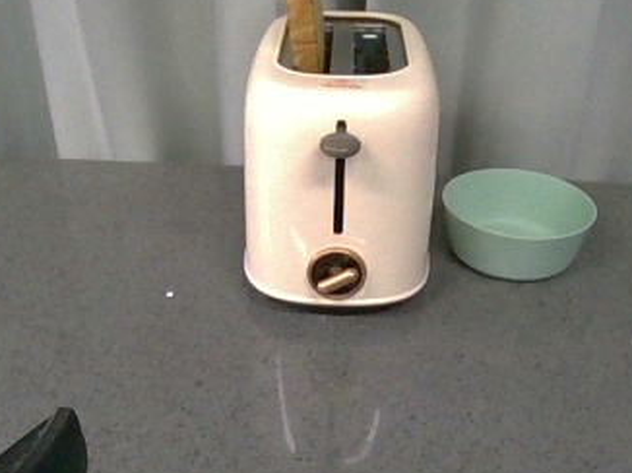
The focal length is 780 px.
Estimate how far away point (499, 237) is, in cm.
56.7
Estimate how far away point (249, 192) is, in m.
0.53
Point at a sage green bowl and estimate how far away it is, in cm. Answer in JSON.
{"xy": [532, 208], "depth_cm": 66.3}
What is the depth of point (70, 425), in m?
0.10
